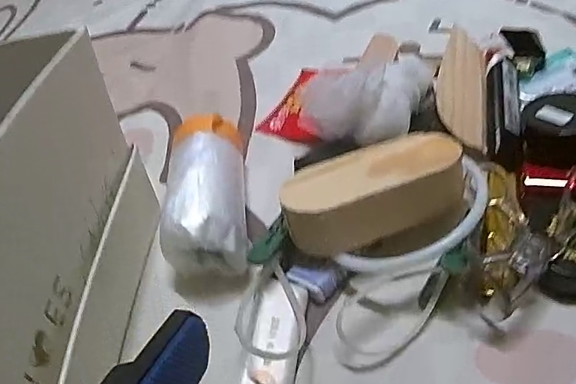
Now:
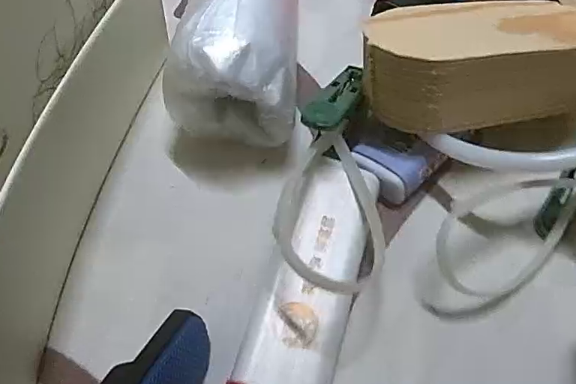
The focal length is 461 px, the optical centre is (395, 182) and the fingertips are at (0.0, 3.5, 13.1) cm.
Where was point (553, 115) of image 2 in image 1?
[422, 221]
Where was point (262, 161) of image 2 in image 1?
[231, 285]
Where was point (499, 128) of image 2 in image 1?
[386, 238]
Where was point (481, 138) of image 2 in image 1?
[378, 246]
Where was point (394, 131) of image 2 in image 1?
[312, 255]
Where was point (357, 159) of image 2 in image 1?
[290, 277]
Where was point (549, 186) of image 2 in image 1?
[423, 274]
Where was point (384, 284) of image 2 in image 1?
[315, 355]
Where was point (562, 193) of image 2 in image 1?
[436, 276]
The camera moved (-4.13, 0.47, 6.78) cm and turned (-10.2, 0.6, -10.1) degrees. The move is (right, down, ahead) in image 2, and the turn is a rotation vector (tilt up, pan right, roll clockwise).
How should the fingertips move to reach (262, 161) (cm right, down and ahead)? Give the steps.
In image 1: (231, 285)
Lens distortion: too large to triangulate
Depth: about 14.2 cm
Right of the camera = (x - centre x) * depth / focal length = (262 - 395) * 14.2 / 461 = -4.1 cm
Down from the camera = (y - centre y) * depth / focal length = (161 - 182) * 14.2 / 461 = -0.6 cm
Offset = (right, down, depth) - fingertips = (-4.1, -0.6, 14.2) - (0.0, 3.5, 13.1) = (-4.1, -4.1, 1.1) cm
If I closed now, would that point be between the fingertips? no
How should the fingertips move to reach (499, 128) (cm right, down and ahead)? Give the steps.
In image 1: (386, 238)
Lens distortion: small
With the camera's turn undone = (386, 238) rotated by (10.2, -0.6, 10.1) degrees = (379, 153)
Shift in x = 379 - 499 = -120 px
Pixels from centre = 379 - 395 = -16 px
Depth = (focal length * move right - pixels from centre * move ahead) / shift = (461 * (-4.13) - (-16) * 6.78) / (-120) = (-1903.93 - (-108.48)) / (-120) = -1795.45 / (-120) = 15.0 cm
Right of the camera = (x - centre x) * depth / focal length = (499 - 395) * 15.0 / 461 = 3.4 cm
Down from the camera = (y - centre y) * depth / focal length = (128 - 182) * 15.0 / 461 = -1.8 cm
Offset = (right, down, depth) - fingertips = (3.4, -1.8, 15.0) - (0.0, 3.5, 13.1) = (3.4, -5.3, 1.9) cm
If I closed now, would that point be between the fingertips? no
